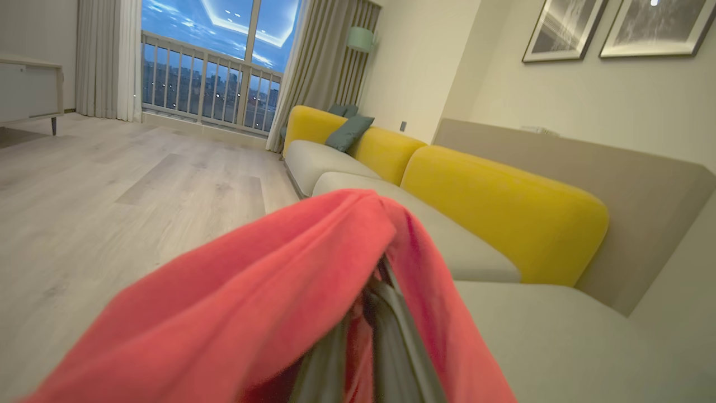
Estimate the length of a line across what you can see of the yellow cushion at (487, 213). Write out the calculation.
True span ≈ 115.6 cm
Edge pixels: (401, 185), (596, 250)
Apparent span = √((596 - 401)² + (250 - 185)²) = 206 px
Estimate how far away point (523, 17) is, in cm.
214.5
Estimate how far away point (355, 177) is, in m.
1.71
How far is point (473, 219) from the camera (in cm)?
137.7
